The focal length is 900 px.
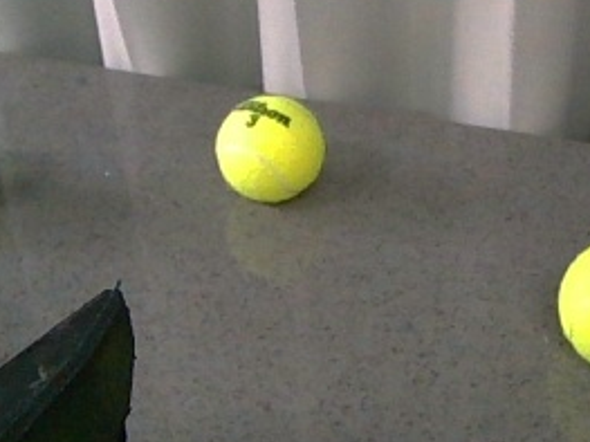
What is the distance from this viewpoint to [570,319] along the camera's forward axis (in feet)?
1.486

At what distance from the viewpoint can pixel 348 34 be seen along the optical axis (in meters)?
0.679

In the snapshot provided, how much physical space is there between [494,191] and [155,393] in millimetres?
260

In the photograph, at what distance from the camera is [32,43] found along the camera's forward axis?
2.648 feet

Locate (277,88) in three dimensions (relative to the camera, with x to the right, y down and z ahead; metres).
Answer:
(-0.013, -0.107, 0.723)

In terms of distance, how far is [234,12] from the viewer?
728 mm

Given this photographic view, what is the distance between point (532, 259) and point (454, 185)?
0.303ft

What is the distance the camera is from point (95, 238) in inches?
23.10

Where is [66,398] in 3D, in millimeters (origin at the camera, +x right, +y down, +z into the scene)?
(-21, 16, 88)

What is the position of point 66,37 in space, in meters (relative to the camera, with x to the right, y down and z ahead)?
(-0.197, -0.161, 0.796)

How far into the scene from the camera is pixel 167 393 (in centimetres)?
47.8

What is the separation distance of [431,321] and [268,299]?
95 mm

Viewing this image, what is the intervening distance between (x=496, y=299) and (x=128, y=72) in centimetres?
39.5

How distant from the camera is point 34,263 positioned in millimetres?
571

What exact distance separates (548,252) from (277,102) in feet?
0.654

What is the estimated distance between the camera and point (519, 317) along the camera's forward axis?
0.501 m

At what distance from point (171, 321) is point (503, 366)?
18.5 cm

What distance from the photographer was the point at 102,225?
59.7cm
